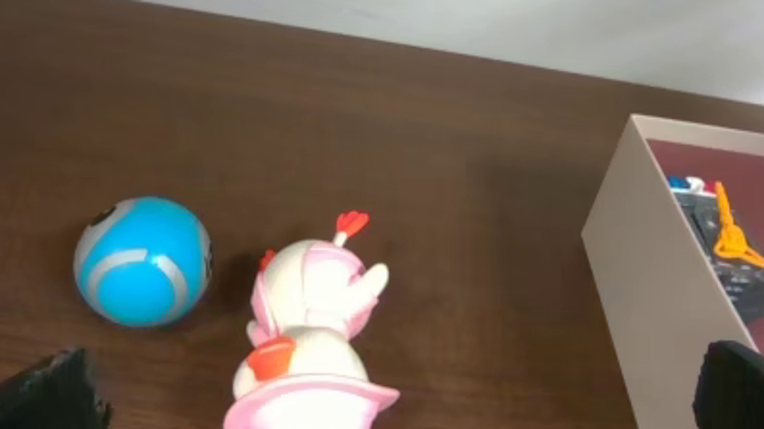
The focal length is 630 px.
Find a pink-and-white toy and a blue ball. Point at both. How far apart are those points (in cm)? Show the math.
Pink-and-white toy: at (308, 404), depth ≈ 22.8 cm
Blue ball: at (145, 243), depth ≈ 26.6 cm
Difference in the image plane ≈ 9.3 cm
Depth difference = 26.6 − 22.8 = 3.8 cm
Straight-line distance = √(difference in the image plane² + depth difference²) = √(9.3² + 3.8²) = 10.0 cm
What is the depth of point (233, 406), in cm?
23.0
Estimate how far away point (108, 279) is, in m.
0.26
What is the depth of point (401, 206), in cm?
40.8
